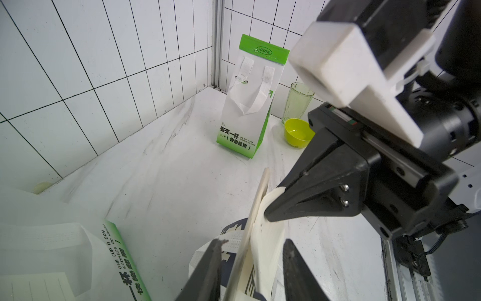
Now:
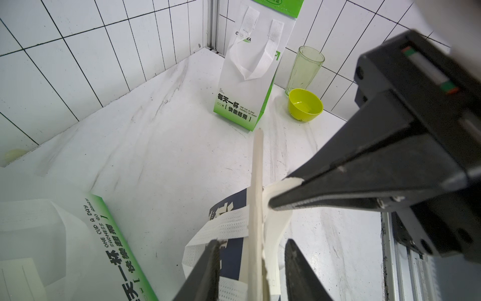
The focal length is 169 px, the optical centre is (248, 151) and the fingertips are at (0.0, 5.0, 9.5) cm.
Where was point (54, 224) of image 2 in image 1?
[80, 245]
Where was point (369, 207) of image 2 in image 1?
[339, 209]
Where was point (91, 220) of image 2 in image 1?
[107, 244]
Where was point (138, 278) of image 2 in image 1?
[145, 299]
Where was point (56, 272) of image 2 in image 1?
[82, 287]
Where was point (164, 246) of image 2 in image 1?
[169, 270]
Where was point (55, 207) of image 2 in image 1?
[84, 229]
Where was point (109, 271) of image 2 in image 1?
[122, 291]
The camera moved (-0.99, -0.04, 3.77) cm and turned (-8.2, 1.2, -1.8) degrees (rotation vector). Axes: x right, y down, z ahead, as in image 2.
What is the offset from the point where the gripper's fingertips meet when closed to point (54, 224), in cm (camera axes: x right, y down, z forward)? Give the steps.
Match in image 1: (80, 245)
Lens distortion: small
Corrected for the turn = (80, 245) rotated by (8.2, -1.2, 1.8) degrees = (82, 212)
Shift in x = 82 - 54 = 28 px
Pixels from centre = 82 - 248 = -166 px
Depth = (focal length × move right - pixels from centre × move ahead) / shift = (169 × (-0.99) - (-166) × 3.77) / 28 = (-167.31 - (-625.82)) / 28 = 458.51 / 28 = 16.4 cm
Right of the camera ≈ -18.9 cm
Down from the camera ≈ 6.6 cm
From the fingertips = (right, down, depth) - fingertips = (-18.9, 6.6, 16.4) - (0.0, 5.0, 9.5) = (-18.9, 1.6, 6.9) cm
Between the fingers? no
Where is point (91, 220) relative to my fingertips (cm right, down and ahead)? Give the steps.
Match in image 1: (107, 244)
Lens distortion: small
Corrected for the turn = (107, 244) rotated by (8.2, -1.2, 1.8) degrees = (108, 212)
Shift in x = 108 - 91 = 17 px
Pixels from centre = 108 - 248 = -140 px
Depth = (focal length × move right - pixels from centre × move ahead) / shift = (169 × (-0.99) - (-140) × 3.77) / 17 = (-167.31 - (-527.8)) / 17 = 360.49 / 17 = 21.2 cm
Right of the camera ≈ -19.9 cm
Down from the camera ≈ 8.2 cm
From the fingertips = (right, down, depth) - fingertips = (-19.9, 8.2, 21.2) - (0.0, 5.0, 9.5) = (-19.9, 3.2, 11.7) cm
Between the fingers? no
